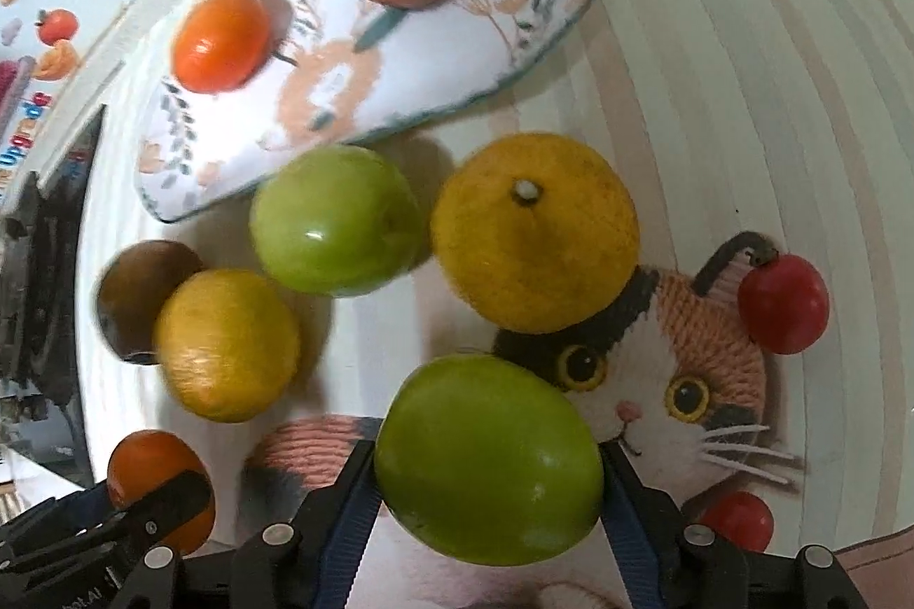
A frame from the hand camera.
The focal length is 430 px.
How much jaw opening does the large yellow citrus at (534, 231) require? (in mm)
about 55 millimeters

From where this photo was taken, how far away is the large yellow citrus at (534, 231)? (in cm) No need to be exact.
about 9 centimeters

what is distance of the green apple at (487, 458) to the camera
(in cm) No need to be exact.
about 9 centimeters

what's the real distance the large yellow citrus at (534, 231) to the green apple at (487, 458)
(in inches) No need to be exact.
about 2 inches

